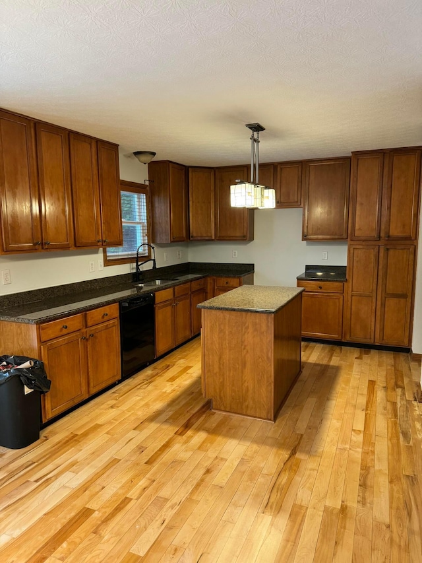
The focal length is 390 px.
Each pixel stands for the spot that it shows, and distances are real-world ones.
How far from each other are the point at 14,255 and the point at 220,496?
2.39 metres

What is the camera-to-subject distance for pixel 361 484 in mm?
2270

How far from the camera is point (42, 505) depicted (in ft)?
6.94

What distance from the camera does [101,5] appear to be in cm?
151

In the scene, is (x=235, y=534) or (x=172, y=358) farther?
(x=172, y=358)

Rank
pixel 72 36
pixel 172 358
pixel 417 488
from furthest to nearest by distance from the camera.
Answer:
pixel 172 358 → pixel 417 488 → pixel 72 36

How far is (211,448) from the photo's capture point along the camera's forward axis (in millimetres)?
2660

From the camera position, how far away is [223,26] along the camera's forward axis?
167 cm

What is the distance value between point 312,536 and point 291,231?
4023 millimetres

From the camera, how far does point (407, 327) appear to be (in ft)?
14.6

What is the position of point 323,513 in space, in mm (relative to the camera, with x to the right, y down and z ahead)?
(596, 1227, 2043)

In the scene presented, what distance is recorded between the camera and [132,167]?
4.57 meters

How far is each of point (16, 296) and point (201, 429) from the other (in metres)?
1.84

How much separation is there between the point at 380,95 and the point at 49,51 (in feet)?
6.59

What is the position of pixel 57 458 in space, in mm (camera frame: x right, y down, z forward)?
(-1019, 1170, 2551)

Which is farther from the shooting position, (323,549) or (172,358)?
(172,358)

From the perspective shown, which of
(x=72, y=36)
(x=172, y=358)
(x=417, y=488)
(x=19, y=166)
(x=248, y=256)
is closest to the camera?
(x=72, y=36)

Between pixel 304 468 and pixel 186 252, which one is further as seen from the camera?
pixel 186 252

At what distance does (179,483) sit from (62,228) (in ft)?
7.26

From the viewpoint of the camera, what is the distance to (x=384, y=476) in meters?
2.34

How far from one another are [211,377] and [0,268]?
6.16 ft

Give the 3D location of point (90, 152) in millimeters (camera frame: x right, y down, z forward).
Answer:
(-1121, -1191, 3570)

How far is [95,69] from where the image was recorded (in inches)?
82.0
